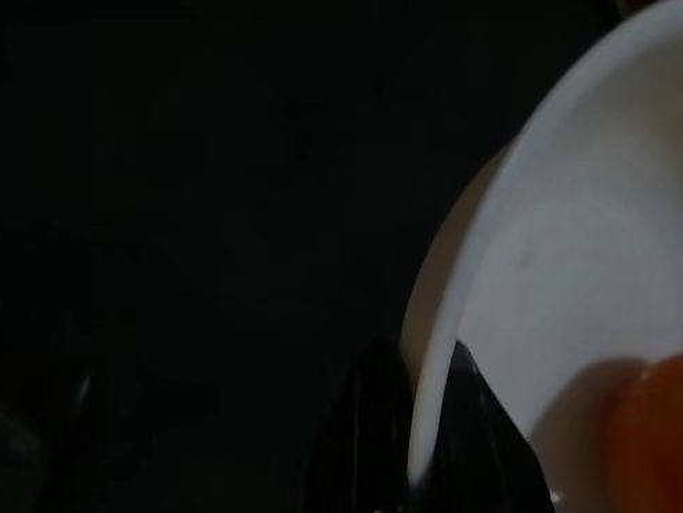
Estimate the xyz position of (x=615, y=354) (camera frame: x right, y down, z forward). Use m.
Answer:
(0.069, 0.025, 0.138)

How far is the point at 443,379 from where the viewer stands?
77mm

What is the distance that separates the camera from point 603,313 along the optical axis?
0.446ft

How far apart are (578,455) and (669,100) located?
0.09 metres

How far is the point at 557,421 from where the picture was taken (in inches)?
5.21

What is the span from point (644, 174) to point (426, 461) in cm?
9.6

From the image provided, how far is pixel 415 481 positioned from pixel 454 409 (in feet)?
0.04

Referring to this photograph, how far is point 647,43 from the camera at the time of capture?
0.266 feet

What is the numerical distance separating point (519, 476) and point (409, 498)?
14mm

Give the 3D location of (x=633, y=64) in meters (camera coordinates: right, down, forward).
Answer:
(0.048, -0.032, 0.089)

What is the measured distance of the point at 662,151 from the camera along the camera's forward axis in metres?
0.13

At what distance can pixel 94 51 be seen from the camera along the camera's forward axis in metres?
0.59

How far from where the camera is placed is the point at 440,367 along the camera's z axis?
0.249 feet

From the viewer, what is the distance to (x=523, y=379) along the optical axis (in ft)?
0.41

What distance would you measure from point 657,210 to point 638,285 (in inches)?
0.77

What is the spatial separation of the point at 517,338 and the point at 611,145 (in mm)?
48

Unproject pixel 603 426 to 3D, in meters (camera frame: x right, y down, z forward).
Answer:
(0.065, 0.042, 0.137)

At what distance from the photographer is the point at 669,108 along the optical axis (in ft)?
0.38
